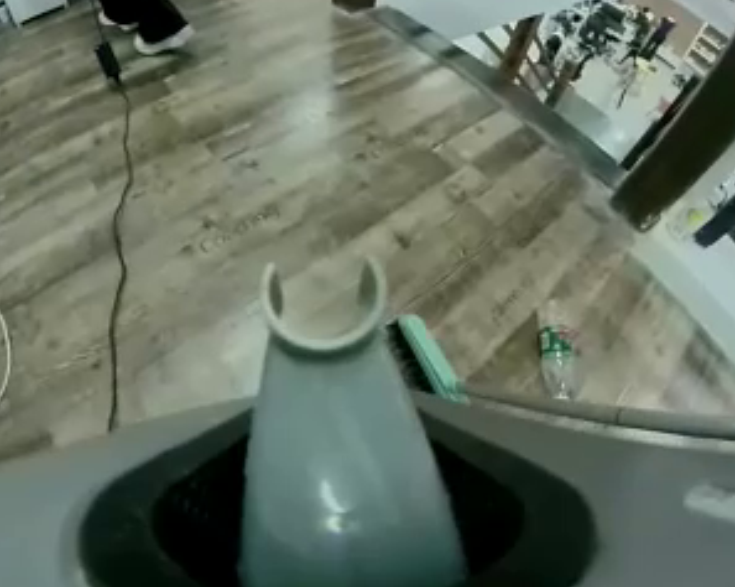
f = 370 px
please estimate depth for the point at x=278, y=122 996 mm
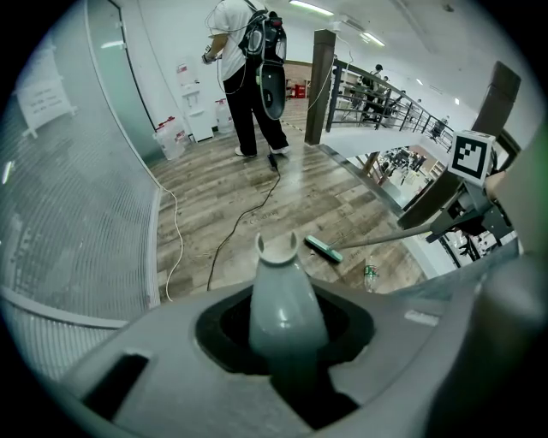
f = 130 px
please estimate depth for the point at x=260, y=133 1723 mm
